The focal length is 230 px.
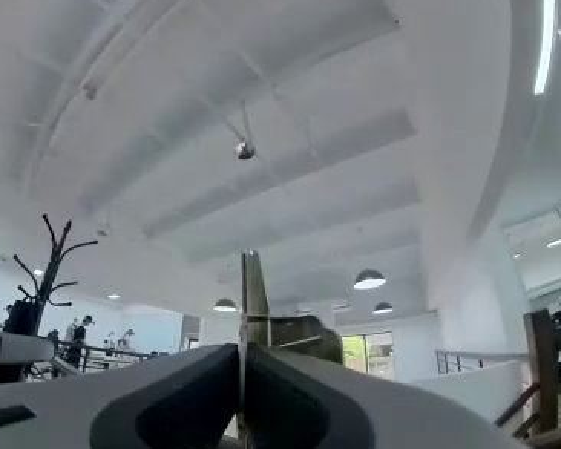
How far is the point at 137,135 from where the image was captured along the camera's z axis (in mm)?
2663

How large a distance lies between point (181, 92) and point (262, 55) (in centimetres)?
99.4

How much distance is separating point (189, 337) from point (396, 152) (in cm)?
668.4

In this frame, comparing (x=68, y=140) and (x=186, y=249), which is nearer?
(x=68, y=140)

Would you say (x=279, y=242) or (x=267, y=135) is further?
(x=279, y=242)

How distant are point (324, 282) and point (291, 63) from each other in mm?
5588

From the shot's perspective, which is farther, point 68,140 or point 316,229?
point 316,229

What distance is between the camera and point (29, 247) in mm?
2736

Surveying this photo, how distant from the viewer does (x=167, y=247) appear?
17.325ft

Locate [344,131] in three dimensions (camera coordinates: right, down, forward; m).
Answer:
(0.870, -1.249, 3.009)

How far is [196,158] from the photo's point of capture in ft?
10.568

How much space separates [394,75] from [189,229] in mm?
4407

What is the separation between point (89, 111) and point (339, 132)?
3253mm

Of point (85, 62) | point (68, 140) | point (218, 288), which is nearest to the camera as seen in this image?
point (85, 62)

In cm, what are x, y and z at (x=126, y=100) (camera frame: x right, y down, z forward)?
(-177.3, -151.3, 219.5)

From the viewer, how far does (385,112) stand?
2.758m

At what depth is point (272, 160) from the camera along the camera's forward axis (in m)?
3.394

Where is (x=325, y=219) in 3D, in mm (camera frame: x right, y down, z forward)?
(873, -90, 4486)

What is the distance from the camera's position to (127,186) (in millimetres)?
3265

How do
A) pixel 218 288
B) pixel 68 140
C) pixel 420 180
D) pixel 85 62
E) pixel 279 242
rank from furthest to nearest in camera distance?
pixel 218 288
pixel 279 242
pixel 420 180
pixel 68 140
pixel 85 62

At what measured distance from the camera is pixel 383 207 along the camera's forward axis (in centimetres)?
422.4

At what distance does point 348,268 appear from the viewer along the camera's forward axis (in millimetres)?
5780

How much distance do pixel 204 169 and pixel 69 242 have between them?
10.370 ft
